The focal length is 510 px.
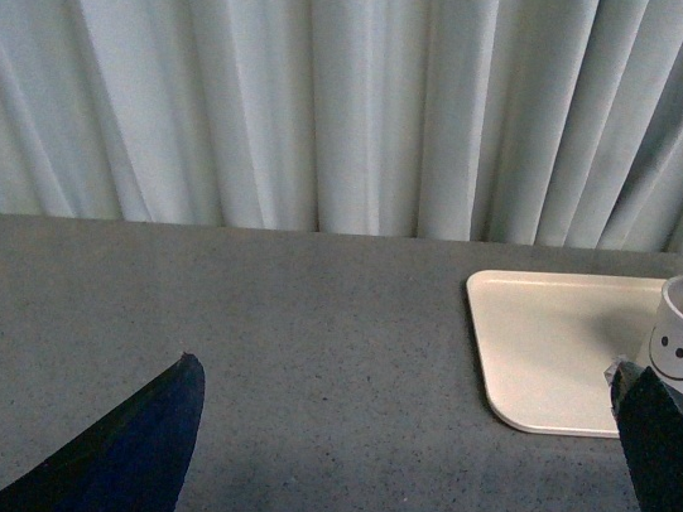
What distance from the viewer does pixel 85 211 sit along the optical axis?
0.714 m

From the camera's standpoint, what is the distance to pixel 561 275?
0.556 meters

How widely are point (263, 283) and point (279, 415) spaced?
202 mm

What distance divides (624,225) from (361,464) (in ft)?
1.527

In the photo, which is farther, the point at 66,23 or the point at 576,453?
the point at 66,23

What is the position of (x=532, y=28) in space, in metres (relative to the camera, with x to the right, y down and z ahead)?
(0.198, -0.237, 0.519)

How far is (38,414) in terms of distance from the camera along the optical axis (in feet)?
1.306

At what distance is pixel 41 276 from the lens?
58.4cm

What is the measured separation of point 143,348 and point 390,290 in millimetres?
257

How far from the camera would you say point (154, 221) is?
685mm

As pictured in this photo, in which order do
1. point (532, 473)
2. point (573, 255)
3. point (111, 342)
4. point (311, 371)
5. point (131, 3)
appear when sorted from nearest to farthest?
point (532, 473)
point (311, 371)
point (111, 342)
point (131, 3)
point (573, 255)

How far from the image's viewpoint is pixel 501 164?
617 mm

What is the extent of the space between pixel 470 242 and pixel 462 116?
0.173m

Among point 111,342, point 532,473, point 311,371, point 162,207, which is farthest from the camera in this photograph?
point 162,207

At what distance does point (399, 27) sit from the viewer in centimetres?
55.0

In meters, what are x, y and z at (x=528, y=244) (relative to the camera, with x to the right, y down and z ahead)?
(0.244, -0.016, 0.649)

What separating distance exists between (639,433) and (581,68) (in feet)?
1.717

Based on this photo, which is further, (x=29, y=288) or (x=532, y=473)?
(x=29, y=288)

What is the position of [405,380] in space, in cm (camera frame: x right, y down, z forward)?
(5.6, 10.7, 43.0)

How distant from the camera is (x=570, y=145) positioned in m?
0.560

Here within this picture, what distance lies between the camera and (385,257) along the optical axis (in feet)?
2.044

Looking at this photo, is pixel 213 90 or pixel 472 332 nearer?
pixel 472 332

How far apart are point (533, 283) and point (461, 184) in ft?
0.471
